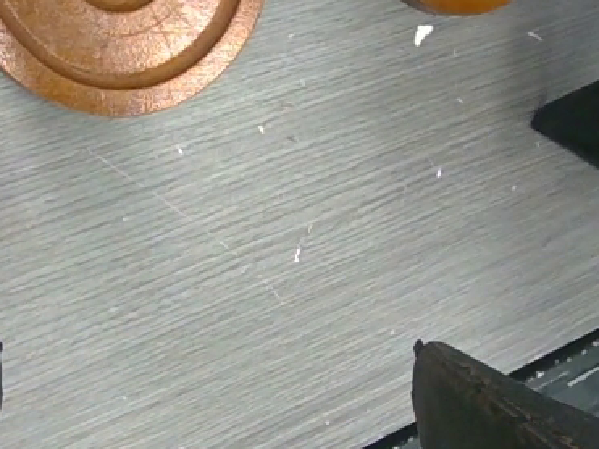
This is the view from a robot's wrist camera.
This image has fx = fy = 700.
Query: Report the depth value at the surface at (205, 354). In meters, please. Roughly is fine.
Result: 0.29 m
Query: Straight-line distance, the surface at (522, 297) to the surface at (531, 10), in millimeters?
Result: 145 mm
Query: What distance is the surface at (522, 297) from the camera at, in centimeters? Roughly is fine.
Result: 38 cm
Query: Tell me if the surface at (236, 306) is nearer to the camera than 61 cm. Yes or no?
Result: Yes
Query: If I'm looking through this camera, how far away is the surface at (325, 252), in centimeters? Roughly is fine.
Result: 31 cm
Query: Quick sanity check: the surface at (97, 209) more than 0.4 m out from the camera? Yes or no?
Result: No
